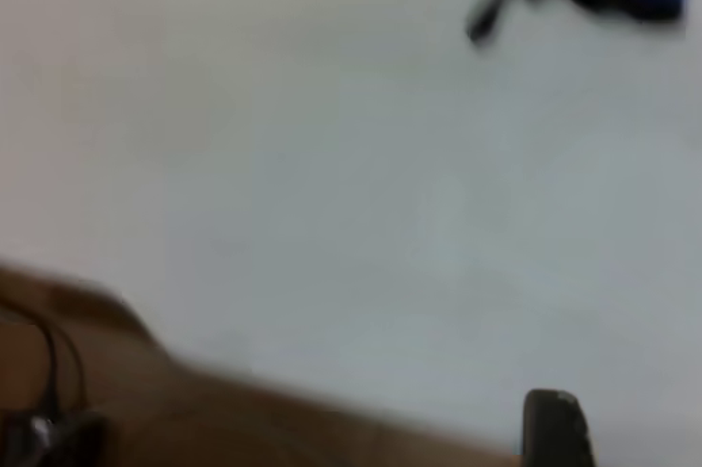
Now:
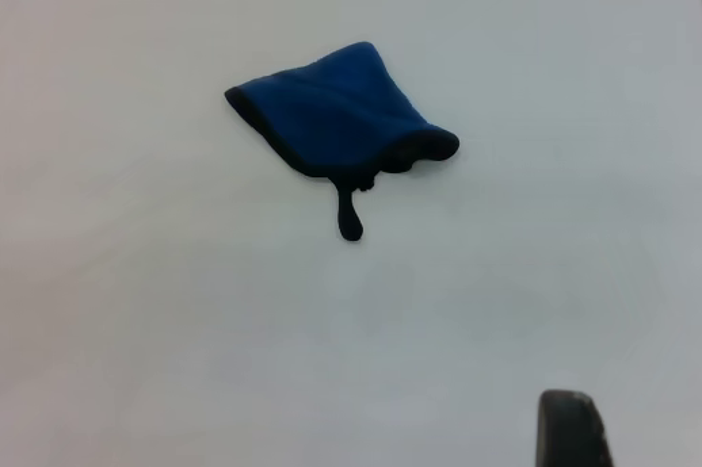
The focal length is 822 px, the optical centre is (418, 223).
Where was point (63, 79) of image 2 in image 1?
out of view
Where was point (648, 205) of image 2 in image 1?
out of view
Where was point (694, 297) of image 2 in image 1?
out of view
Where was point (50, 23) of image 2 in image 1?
out of view
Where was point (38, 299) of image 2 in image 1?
[186, 83]
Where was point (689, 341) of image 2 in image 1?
out of view
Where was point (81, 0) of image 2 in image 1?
out of view
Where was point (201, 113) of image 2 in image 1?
out of view
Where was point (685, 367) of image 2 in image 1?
out of view
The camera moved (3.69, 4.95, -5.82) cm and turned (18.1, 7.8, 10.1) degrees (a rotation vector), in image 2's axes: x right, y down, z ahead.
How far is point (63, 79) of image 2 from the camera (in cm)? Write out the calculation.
Match in image 1: out of view, so can't triangulate
Estimated depth ≈ 59.0 cm
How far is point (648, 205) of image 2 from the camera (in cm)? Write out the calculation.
Match in image 1: out of view, so can't triangulate
Estimated depth ≈ 54.1 cm
